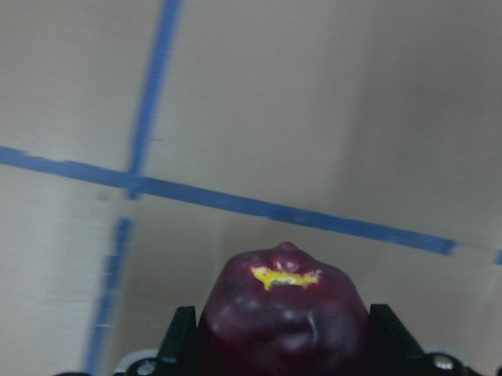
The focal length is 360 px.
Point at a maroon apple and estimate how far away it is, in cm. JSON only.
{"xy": [285, 313], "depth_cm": 12.6}
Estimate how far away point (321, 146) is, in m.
0.219
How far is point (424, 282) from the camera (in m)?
0.235
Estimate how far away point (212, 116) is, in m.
0.212
